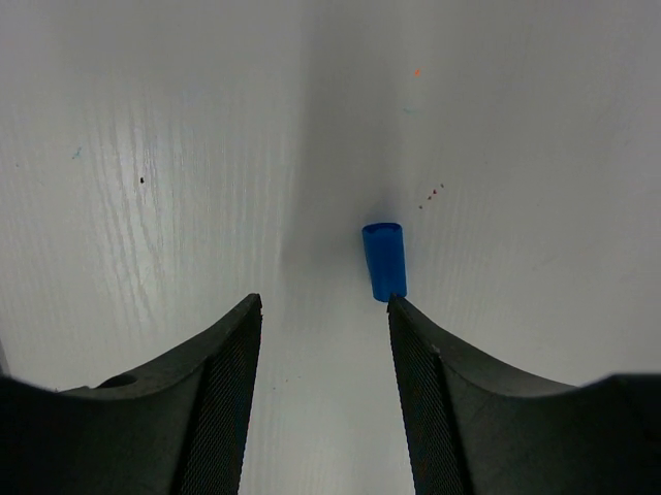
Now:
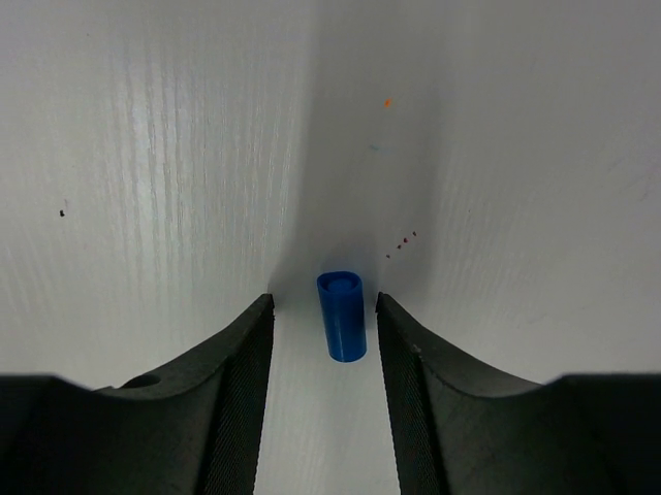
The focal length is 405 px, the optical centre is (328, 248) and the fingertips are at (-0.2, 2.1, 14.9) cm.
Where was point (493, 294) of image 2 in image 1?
[510, 237]
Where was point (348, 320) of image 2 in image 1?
[392, 262]
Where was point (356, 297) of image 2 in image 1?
[399, 240]
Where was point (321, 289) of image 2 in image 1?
[367, 234]
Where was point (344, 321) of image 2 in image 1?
[388, 263]
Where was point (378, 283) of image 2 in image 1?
[412, 232]
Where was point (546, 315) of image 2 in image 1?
[556, 255]
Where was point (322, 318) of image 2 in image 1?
[364, 265]
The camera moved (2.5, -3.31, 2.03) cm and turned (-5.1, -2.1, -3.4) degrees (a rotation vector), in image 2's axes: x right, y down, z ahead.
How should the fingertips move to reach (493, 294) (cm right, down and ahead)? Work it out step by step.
In image 1: (510, 237)
Lens distortion: small
With the camera's turn undone = (510, 237) rotated by (5.1, 2.1, 3.4) degrees = (531, 212)
Disparity in y = 212 - 294 = -82 px
Pixels from centre = 212 - 248 = -36 px
Depth = (focal length × move down - pixels from centre × move ahead) / disparity = (405 × (-3.31) - (-36) × 2.03) / (-82) = (-1340.55 - (-73.08)) / (-82) = -1267.47 / (-82) = 15.5 cm
Right of the camera = (x - centre x) × depth / focal length = (493 - 328) × 15.5 / 405 = 6.3 cm
Down from the camera = (y - centre y) × depth / focal length = (294 - 248) × 15.5 / 405 = 1.8 cm
Offset = (right, down, depth) - fingertips = (6.3, 1.8, 15.5) - (-0.2, 2.1, 14.9) = (6.5, -0.3, 0.6) cm
Between the fingers? no
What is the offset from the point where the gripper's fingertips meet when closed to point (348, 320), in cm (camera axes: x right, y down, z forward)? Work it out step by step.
In image 1: (392, 262)
Lens distortion: small
With the camera's turn undone = (392, 262) rotated by (5.1, 2.1, 3.4) degrees = (407, 230)
Disparity in y = 230 - 320 = -90 px
Pixels from centre = 230 - 248 = -18 px
Depth = (focal length × move down - pixels from centre × move ahead) / disparity = (405 × (-3.31) - (-18) × 2.03) / (-90) = (-1340.55 - (-36.54)) / (-90) = -1304.01 / (-90) = 14.5 cm
Right of the camera = (x - centre x) × depth / focal length = (348 - 328) × 14.5 / 405 = 0.7 cm
Down from the camera = (y - centre y) × depth / focal length = (320 - 248) × 14.5 / 405 = 2.6 cm
Offset = (right, down, depth) - fingertips = (0.7, 2.6, 14.5) - (-0.2, 2.1, 14.9) = (0.9, 0.5, -0.4) cm
Between the fingers? yes
